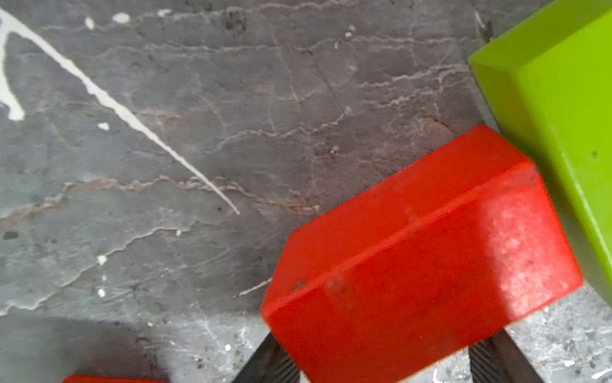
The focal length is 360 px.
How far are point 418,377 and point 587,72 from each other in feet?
0.32

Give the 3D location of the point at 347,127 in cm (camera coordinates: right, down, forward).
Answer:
(1.1, -1.5, 9.1)

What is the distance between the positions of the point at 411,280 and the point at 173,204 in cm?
6.6

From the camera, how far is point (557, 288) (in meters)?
0.06

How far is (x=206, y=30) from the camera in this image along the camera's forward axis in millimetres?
87

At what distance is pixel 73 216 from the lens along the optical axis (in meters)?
0.11

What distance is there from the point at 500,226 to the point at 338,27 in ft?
0.18

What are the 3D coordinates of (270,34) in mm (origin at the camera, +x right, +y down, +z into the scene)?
(-8, -35, 85)

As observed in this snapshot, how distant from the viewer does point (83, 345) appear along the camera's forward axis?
12.6cm

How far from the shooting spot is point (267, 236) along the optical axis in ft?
0.34

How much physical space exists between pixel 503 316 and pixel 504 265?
10mm

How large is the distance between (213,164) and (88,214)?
3.5 cm

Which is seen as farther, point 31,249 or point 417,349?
point 31,249

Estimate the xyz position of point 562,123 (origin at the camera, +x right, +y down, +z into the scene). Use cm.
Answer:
(4.4, -1.1, 5.4)

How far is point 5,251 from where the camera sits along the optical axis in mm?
118

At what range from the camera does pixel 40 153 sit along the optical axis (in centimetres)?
10.5

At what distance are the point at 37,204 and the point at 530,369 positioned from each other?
0.12 metres

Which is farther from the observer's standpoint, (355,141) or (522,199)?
(355,141)

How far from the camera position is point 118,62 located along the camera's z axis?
94 millimetres

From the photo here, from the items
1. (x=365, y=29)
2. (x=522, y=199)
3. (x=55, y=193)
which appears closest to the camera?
(x=522, y=199)

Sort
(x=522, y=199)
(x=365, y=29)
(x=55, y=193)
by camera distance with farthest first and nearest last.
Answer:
(x=55, y=193)
(x=365, y=29)
(x=522, y=199)

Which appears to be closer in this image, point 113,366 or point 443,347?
point 443,347

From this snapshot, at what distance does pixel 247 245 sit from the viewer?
107mm
